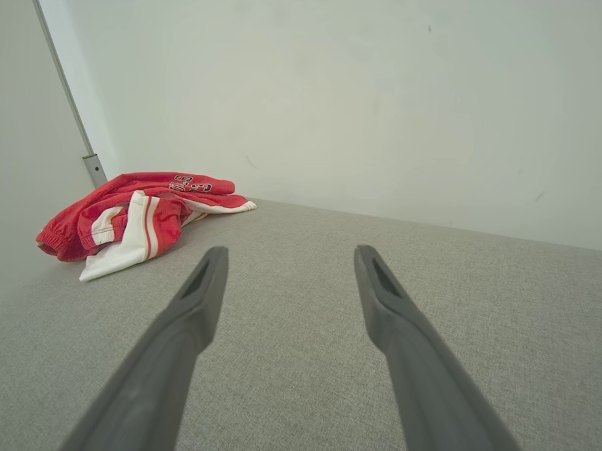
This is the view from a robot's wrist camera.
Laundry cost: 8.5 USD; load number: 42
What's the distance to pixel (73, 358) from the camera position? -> Roughly 27.0cm
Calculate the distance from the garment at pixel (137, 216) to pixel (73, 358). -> Roughly 16.2cm
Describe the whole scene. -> A crumpled red and white garment lies at the left on a grey textured surface, near pale walls. Two grey gripper fingers reach in from the bottom of the view. The rest of the surface is empty.
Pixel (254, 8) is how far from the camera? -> Roughly 58.1cm
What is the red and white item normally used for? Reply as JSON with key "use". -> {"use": "wearing as clothing"}
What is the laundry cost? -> 8.5 USD
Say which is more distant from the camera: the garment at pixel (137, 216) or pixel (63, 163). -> Pixel (63, 163)
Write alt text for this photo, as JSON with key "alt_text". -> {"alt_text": "A crumpled red and white garment on a grey surface by a white wall, with two gripper fingers in the foreground"}
